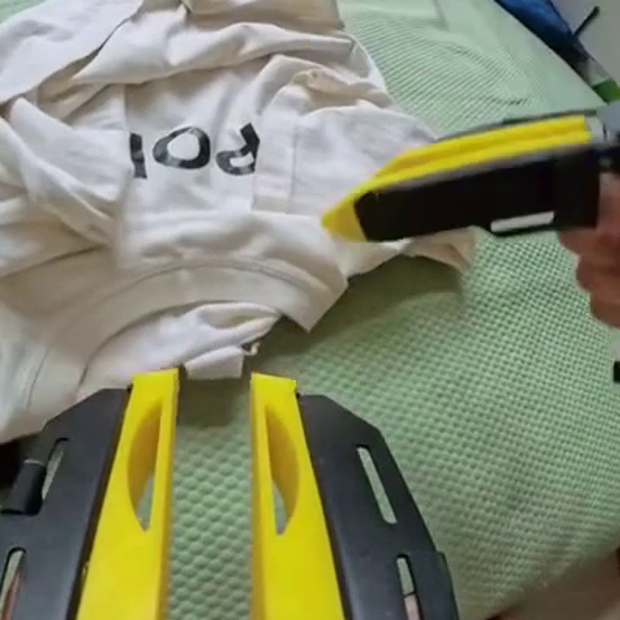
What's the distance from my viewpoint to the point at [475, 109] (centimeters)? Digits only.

54.2

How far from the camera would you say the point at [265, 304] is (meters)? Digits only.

0.248

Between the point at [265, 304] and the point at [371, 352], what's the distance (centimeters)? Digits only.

9.1

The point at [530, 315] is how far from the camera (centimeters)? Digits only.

38.7

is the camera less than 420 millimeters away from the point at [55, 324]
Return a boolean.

True

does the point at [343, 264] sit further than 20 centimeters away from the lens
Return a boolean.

True

